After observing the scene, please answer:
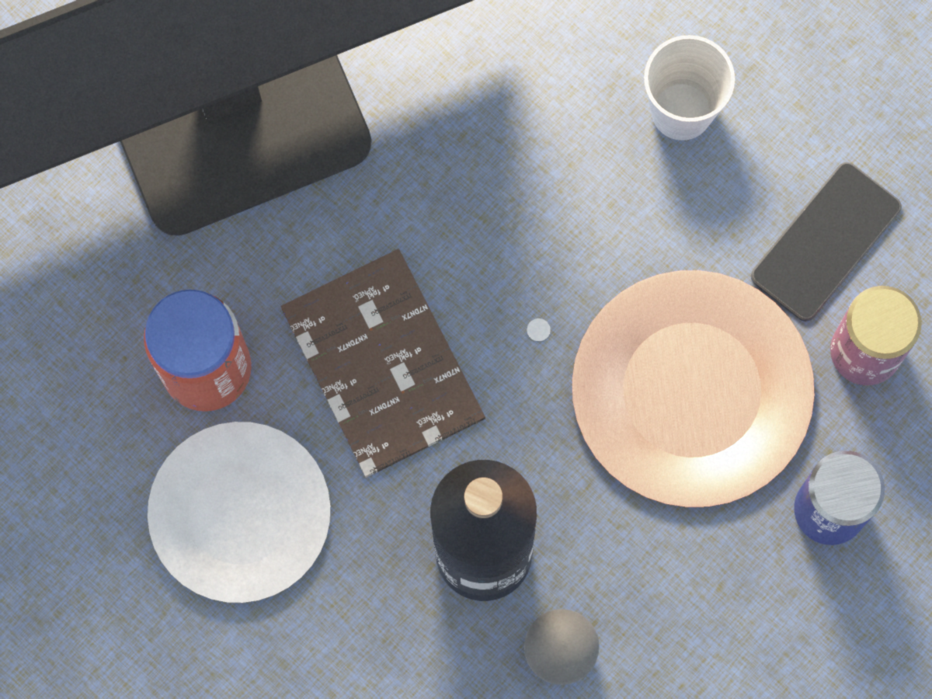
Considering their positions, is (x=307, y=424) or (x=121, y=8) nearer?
(x=121, y=8)

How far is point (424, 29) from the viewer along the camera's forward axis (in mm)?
2523

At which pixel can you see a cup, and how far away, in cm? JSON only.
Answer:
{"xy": [687, 85], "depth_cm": 250.4}

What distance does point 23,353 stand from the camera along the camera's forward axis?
245.7 centimetres

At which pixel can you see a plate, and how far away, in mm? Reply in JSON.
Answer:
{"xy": [238, 512], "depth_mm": 2418}

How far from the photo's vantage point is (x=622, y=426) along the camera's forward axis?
2.429 m

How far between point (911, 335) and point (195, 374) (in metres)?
0.627

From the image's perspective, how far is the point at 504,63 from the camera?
2.515m

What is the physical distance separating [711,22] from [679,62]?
0.084 metres

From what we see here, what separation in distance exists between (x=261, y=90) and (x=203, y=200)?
4.72 inches

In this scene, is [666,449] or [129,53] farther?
[666,449]

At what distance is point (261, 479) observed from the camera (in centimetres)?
242.5

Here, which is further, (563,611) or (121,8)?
(563,611)

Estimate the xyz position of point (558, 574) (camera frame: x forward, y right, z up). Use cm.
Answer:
(240.8, 8.3, -20.4)

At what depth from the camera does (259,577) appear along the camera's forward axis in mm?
2398

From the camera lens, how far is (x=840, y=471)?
2.303 metres

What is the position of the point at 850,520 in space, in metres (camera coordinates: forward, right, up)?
(2.293, 0.332, -0.148)

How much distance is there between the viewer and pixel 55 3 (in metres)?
2.532

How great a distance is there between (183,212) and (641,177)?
1.407 feet
